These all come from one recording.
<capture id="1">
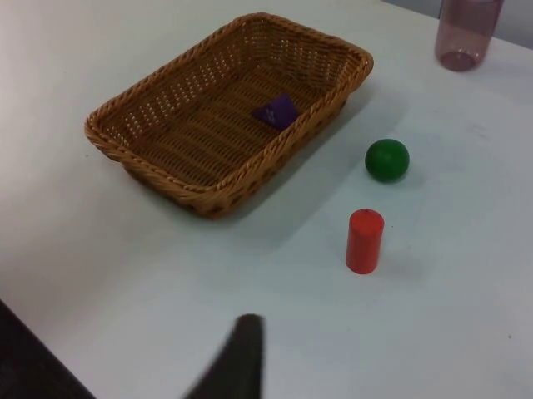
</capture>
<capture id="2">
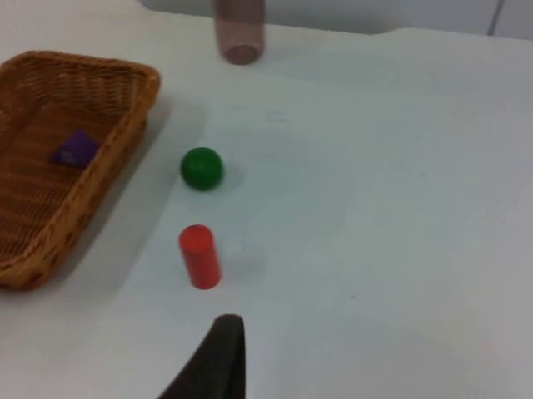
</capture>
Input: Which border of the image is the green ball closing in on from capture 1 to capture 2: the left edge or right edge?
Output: Left edge
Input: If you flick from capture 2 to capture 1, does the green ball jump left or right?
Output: Right
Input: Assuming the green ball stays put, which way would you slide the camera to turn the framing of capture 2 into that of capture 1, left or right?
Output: Left
